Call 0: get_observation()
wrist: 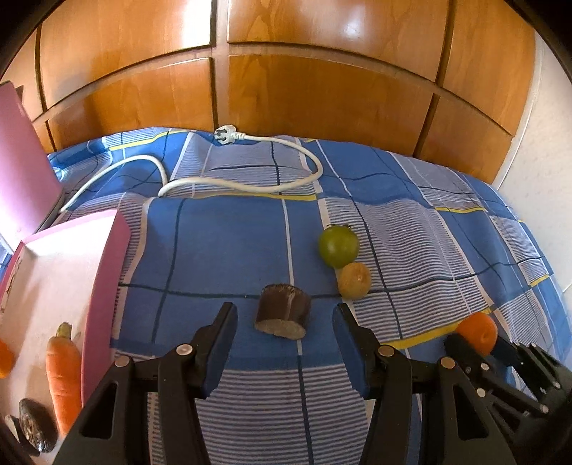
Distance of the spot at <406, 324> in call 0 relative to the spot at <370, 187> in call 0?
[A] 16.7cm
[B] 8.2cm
[A]
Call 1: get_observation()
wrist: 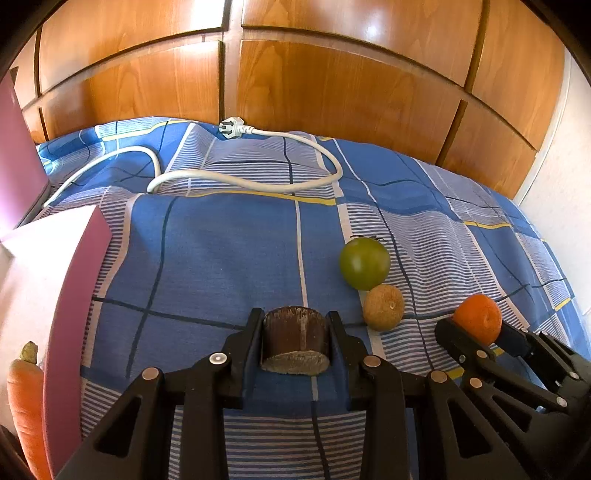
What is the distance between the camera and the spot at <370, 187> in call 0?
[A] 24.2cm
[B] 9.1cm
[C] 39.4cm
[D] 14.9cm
[A]
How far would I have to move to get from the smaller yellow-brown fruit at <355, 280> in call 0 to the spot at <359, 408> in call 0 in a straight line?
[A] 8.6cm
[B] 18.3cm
[A]
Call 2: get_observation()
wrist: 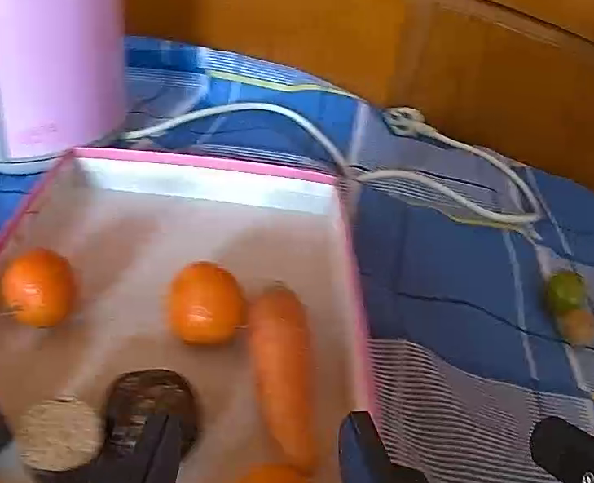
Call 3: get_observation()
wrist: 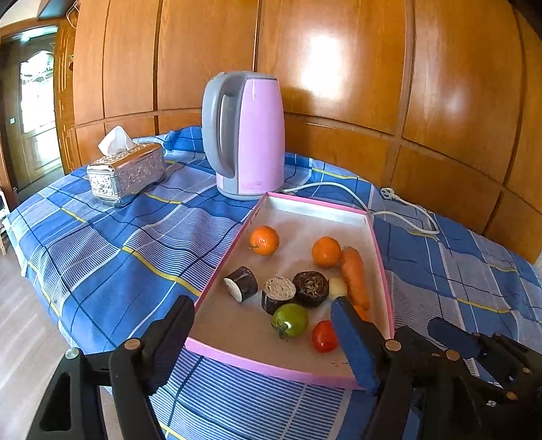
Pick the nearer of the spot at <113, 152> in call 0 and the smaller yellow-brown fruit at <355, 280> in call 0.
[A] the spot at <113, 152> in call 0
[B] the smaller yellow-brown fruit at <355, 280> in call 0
[B]
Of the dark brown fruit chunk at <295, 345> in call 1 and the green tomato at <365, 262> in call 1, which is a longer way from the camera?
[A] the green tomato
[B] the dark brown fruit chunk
[A]
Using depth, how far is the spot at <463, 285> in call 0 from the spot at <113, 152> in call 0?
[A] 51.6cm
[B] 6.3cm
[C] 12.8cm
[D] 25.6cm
[A]
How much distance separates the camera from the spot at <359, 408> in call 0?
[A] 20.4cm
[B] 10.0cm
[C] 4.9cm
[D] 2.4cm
[B]
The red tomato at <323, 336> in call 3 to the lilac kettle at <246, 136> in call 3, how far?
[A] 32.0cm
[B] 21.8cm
[A]
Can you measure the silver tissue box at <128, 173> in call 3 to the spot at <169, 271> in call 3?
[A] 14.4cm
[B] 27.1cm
[B]
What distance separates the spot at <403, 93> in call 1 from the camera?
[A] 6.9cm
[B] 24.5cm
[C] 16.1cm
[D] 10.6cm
[B]
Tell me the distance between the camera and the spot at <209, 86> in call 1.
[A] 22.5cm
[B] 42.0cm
[A]
